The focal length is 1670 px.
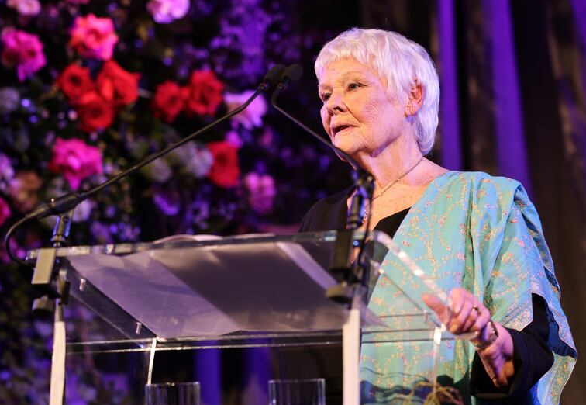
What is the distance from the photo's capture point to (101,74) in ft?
15.1

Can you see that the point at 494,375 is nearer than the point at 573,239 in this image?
Yes

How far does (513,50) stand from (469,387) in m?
2.55

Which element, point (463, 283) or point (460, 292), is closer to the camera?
point (460, 292)

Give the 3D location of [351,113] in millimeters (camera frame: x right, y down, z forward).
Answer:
(114, -173, 3250)

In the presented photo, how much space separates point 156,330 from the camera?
2457mm

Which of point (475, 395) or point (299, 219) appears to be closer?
point (475, 395)

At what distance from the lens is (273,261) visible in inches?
79.6

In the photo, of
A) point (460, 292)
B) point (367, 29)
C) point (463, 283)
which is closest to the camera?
point (460, 292)

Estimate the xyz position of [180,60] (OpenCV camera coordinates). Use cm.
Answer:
(-34, -43, 502)

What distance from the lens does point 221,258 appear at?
2.05m

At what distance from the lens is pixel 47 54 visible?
4.75 m

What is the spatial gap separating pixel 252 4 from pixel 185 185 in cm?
101

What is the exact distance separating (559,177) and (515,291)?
212 centimetres

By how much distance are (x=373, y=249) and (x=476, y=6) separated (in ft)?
10.1

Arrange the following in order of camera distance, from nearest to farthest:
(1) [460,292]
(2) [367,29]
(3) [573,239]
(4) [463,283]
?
1. (1) [460,292]
2. (4) [463,283]
3. (2) [367,29]
4. (3) [573,239]

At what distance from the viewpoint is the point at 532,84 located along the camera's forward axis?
4836 millimetres

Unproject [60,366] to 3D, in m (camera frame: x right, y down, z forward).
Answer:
(-0.31, 0.21, 2.19)

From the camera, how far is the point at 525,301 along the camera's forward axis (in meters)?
2.58

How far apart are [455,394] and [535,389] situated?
417mm

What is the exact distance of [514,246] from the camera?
2.74m

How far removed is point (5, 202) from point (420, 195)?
163 cm

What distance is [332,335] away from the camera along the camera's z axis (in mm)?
2186
